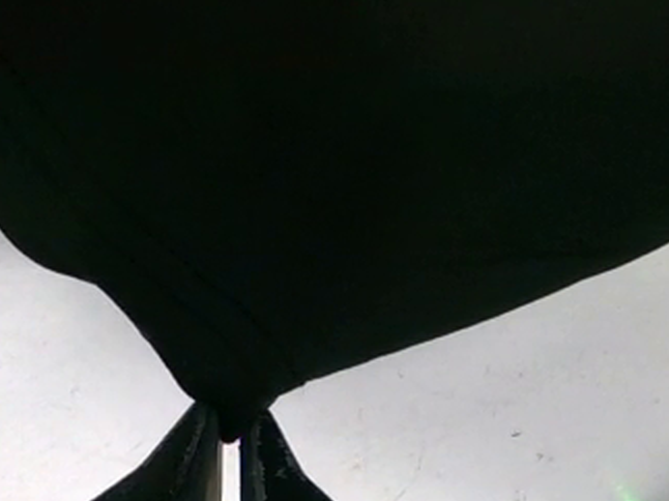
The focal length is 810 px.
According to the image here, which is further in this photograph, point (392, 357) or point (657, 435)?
point (657, 435)

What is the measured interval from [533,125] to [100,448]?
132 millimetres

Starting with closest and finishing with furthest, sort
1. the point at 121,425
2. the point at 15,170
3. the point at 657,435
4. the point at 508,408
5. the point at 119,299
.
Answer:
1. the point at 15,170
2. the point at 119,299
3. the point at 121,425
4. the point at 508,408
5. the point at 657,435

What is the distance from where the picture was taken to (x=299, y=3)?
0.146 m

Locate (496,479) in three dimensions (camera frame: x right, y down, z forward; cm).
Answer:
(5.0, 7.1, 25.2)

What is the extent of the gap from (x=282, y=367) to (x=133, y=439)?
0.153ft

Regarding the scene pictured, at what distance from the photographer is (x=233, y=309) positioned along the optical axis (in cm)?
18.4

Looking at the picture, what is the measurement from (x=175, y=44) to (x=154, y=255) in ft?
0.154

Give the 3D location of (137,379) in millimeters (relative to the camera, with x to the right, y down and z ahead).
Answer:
(-49, 32, 195)

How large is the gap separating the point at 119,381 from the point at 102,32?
88mm

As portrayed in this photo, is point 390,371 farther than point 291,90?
Yes

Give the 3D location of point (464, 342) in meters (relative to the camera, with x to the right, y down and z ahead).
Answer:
(0.033, 0.024, 0.213)

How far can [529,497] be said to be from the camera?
26.2cm

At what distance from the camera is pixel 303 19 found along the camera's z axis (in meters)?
0.148

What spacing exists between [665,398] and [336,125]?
14.5 centimetres

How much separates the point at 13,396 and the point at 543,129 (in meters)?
0.135

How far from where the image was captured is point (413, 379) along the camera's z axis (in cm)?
21.7

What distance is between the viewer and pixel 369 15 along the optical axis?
150 millimetres

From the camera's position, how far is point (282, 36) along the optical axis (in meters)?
0.149

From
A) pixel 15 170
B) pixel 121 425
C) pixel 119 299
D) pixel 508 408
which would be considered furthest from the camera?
pixel 508 408

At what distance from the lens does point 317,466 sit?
231 mm

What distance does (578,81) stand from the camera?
0.549 feet

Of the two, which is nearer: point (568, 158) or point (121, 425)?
point (568, 158)
